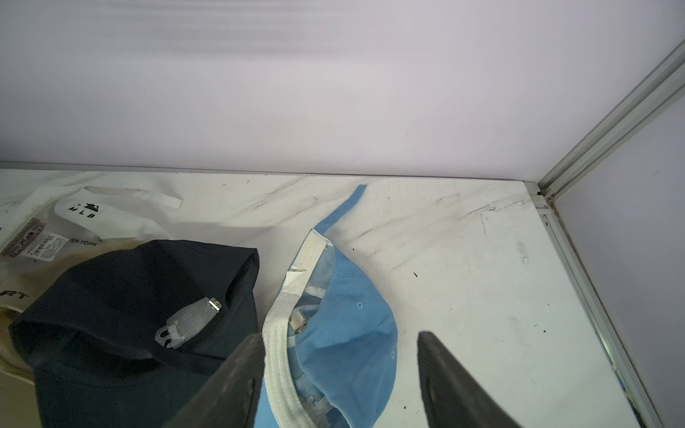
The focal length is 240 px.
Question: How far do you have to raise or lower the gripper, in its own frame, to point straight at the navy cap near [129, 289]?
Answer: 11.9 centimetres down

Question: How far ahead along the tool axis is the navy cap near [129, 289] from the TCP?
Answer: 15.0 centimetres

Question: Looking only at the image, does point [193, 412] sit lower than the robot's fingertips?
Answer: Yes

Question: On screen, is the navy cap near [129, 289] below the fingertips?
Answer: No

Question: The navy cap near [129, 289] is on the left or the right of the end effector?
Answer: Left

